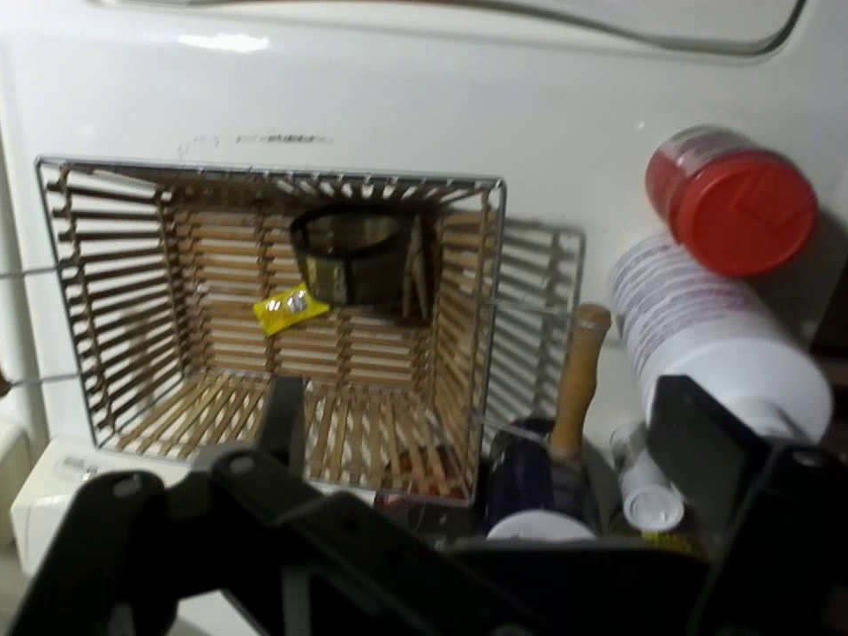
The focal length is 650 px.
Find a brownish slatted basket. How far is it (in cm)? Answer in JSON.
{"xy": [172, 248], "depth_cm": 59.4}
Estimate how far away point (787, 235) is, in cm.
36.2
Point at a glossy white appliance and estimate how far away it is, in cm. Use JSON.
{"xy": [529, 94], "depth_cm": 49.2}
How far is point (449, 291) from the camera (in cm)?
50.8
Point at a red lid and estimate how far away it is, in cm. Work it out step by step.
Pixel: (741, 222)
Endpoints: (702, 169), (790, 258)
Apparent size = √((790 - 702)² + (258 - 169)²) = 125 px
Real size ≈ 7.0 cm
Distance from the camera = focal length · real size / apparent size = 650 · 7.0 / 125 = 36.4 cm
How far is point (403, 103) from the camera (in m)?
0.51
